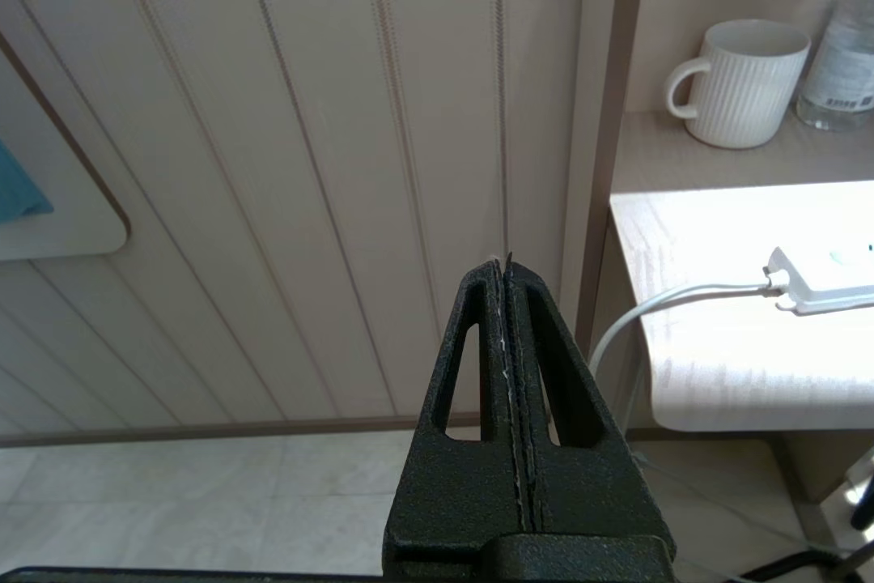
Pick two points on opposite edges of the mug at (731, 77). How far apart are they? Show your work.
Physical size ≈ 9.9 cm
Endpoints: (687, 61), (789, 99)
Size in the image = √((789 − 687)² + (99 − 61)²) = 109 px
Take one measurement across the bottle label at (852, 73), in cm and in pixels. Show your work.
Physical size ≈ 5.3 cm
Endpoints: (849, 110), (855, 52)
Size in the image = √((855 − 849)² + (110 − 52)²) = 58 px
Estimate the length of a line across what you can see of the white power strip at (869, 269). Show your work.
Physical size ≈ 4.5 cm
Endpoints: (868, 243), (871, 304)
Size in the image = √((871 − 868)² + (304 − 243)²) = 61 px
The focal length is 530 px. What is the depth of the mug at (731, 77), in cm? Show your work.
Distance = focal length × physical size ÷ size in the image = 530 × 9.9 ÷ 109 = 48.1 cm
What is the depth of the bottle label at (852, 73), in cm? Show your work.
Distance = focal length × physical size ÷ size in the image = 530 × 5.3 ÷ 58 = 48.4 cm
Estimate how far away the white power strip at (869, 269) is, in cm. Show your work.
Distance = focal length × physical size ÷ size in the image = 530 × 4.5 ÷ 61 = 39.1 cm
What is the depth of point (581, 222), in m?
0.554
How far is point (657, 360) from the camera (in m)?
0.371
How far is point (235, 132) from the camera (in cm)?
63.4
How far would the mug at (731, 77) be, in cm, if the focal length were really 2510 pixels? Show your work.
Distance = focal length × physical size ÷ size in the image = 2510 × 9.9 ÷ 109 = 228.0 cm
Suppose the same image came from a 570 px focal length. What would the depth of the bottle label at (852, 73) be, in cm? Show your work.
Distance = focal length × physical size ÷ size in the image = 570 × 5.3 ÷ 58 = 52.1 cm
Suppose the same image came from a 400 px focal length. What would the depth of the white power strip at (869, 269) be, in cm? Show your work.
Distance = focal length × physical size ÷ size in the image = 400 × 4.5 ÷ 61 = 29.5 cm
